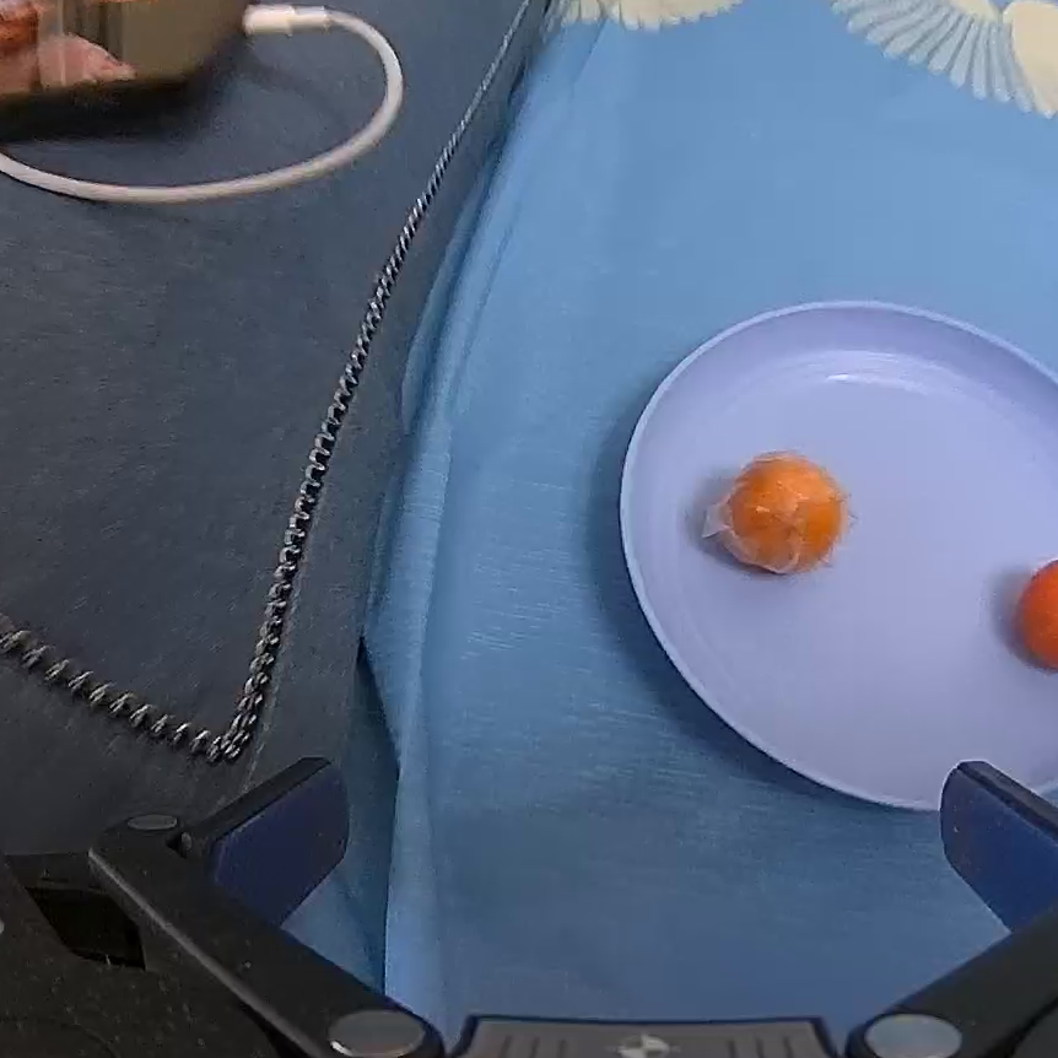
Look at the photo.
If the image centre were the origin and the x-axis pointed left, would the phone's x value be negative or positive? positive
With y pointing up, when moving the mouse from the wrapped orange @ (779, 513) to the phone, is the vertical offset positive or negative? positive
